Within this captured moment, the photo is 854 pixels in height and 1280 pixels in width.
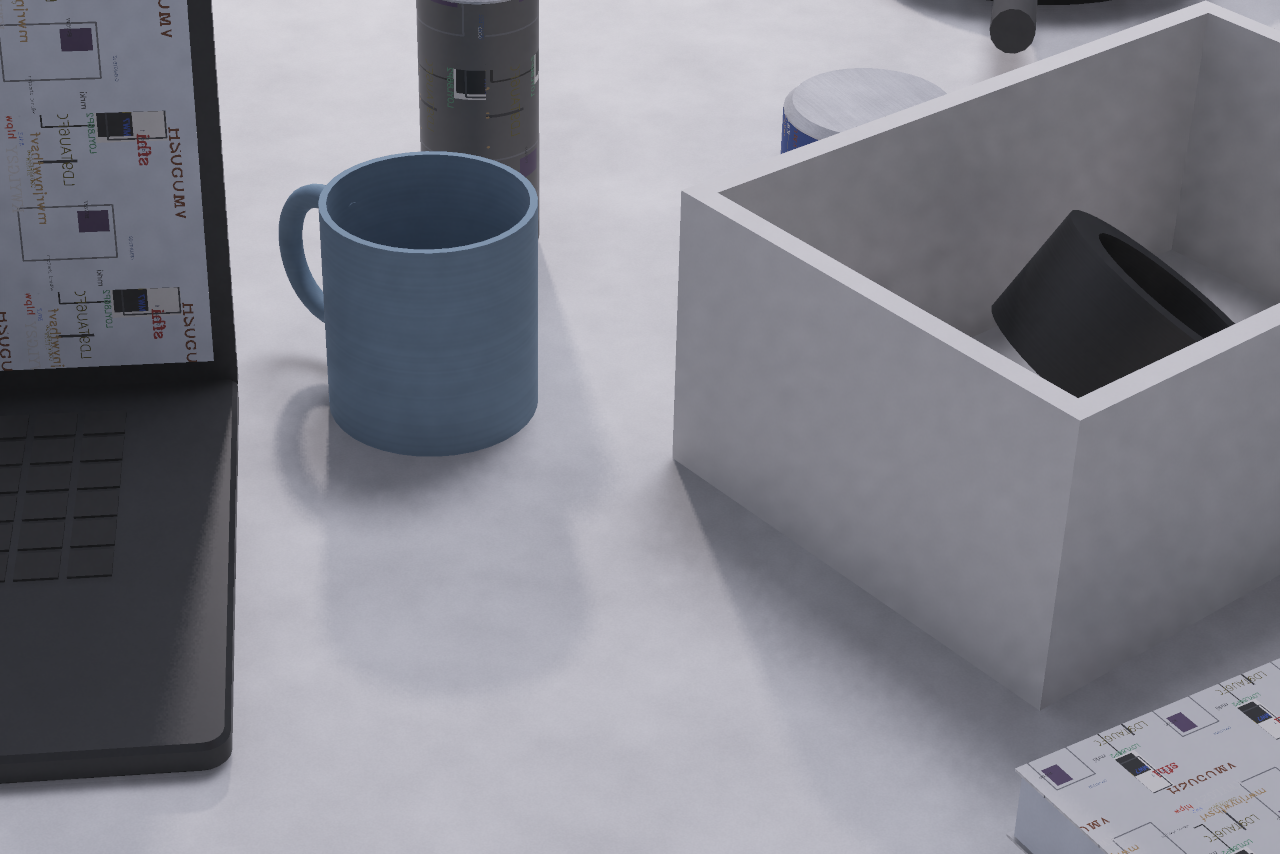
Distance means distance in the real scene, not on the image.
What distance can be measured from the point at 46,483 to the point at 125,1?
186 millimetres

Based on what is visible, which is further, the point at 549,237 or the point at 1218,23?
the point at 549,237

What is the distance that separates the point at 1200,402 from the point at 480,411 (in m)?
0.291

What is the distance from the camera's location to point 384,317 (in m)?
0.960

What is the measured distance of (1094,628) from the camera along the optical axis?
86.5 centimetres

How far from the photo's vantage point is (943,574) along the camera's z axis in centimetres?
88.2

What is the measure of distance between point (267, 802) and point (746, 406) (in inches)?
9.59

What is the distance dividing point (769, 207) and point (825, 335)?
81 millimetres

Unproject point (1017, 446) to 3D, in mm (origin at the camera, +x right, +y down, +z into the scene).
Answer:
(126, 6, 828)

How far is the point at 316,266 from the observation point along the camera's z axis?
1.119 m

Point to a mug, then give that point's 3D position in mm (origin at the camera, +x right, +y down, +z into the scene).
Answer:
(424, 312), at (-83, -44, 955)

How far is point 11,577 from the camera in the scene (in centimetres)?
89.8

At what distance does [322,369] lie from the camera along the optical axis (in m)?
1.045

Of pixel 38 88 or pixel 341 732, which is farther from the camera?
pixel 38 88

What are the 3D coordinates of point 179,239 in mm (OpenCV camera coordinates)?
(-183, -74, 987)

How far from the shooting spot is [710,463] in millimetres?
974

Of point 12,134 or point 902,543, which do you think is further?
point 12,134

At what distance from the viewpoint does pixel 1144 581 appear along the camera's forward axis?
34.36 inches
